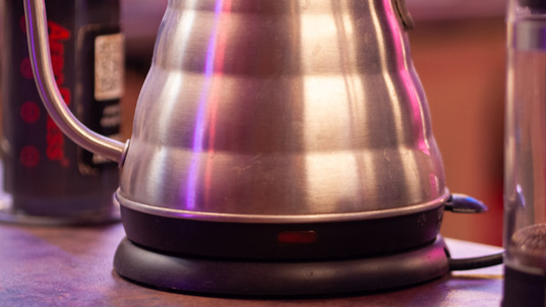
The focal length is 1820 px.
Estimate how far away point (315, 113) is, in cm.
87.8
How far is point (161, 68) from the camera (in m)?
0.92
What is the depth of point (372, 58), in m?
0.90
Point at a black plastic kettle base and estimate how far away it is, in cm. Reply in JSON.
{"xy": [281, 272], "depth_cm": 88.4}
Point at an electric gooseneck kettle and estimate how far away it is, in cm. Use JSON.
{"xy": [274, 113], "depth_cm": 87.6}
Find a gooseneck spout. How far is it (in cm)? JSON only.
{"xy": [43, 39], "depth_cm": 93.9}
